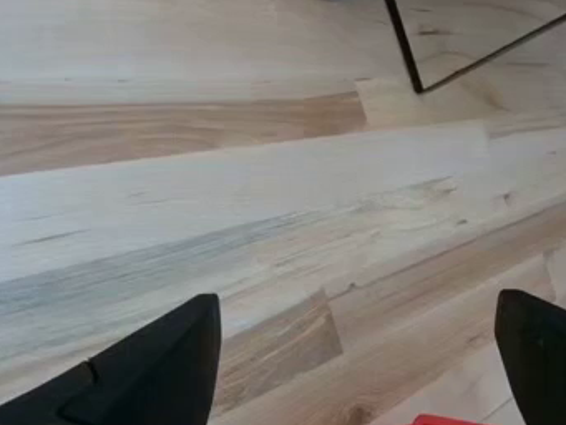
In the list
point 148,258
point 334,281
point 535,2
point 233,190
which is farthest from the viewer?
point 535,2

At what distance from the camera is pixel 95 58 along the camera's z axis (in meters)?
0.271

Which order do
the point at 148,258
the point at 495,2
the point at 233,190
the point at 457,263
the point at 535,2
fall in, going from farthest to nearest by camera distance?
the point at 535,2 > the point at 495,2 > the point at 457,263 > the point at 233,190 > the point at 148,258

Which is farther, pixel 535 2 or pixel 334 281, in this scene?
pixel 535 2

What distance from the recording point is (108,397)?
0.065 meters

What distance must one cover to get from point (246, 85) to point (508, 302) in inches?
9.92

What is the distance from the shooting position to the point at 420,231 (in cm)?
38.7

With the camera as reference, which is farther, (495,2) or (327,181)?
(495,2)

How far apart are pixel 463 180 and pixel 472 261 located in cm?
6.9

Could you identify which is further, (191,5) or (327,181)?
(327,181)

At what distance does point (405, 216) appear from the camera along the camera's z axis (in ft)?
1.253

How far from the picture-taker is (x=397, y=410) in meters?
0.330

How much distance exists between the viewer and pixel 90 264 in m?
0.245

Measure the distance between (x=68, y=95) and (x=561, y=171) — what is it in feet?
1.599

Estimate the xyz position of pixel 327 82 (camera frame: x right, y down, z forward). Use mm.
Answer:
(31, -89, 367)

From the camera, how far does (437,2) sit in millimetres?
479

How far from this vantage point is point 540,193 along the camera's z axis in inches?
20.05

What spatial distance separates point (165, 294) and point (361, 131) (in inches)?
7.29

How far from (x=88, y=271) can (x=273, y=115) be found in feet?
0.481

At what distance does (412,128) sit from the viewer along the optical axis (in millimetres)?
411

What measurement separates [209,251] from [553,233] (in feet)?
1.226

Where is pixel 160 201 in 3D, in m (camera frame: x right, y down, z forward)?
(-0.061, -0.005, 0.272)

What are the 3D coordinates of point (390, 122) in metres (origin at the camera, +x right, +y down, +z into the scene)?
(0.081, -0.067, 0.398)
